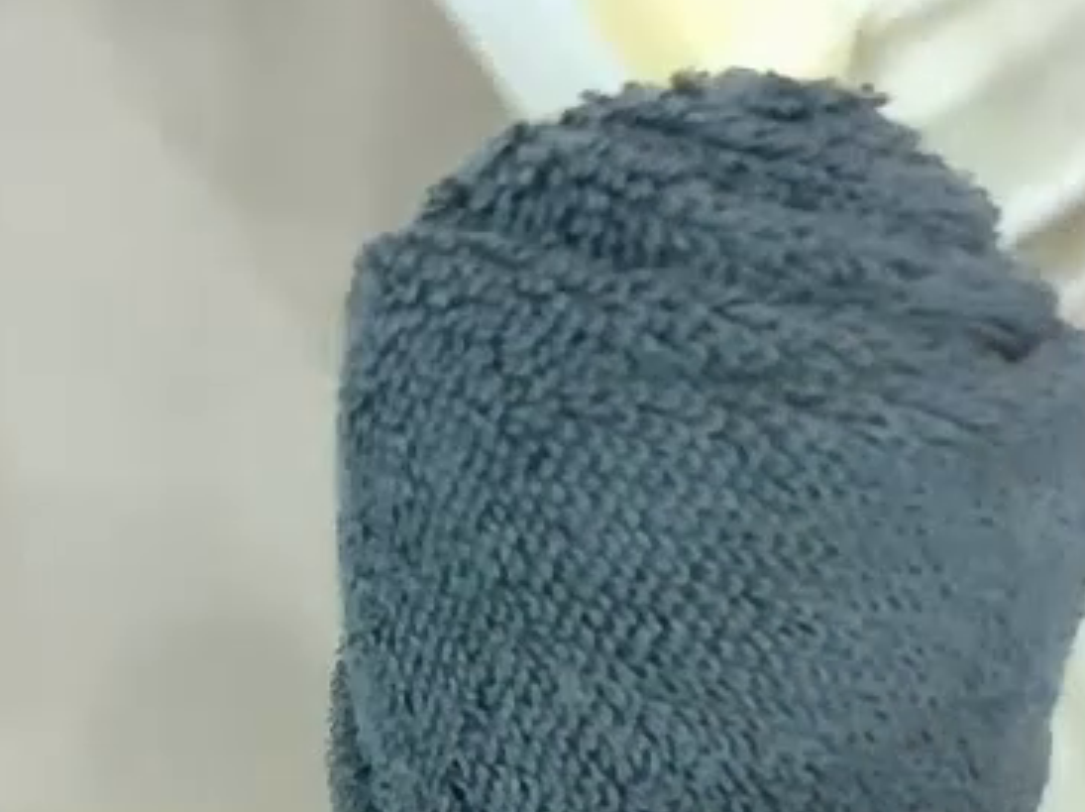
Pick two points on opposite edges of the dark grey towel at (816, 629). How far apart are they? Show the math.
Physical size ≈ 6.1 cm
Opposite edges: (345, 616), (1070, 637)
Size in the image = √((1070 − 345)² + (637 − 616)²) = 725 px
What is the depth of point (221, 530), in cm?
34.6
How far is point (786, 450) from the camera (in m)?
0.07
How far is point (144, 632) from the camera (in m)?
0.35
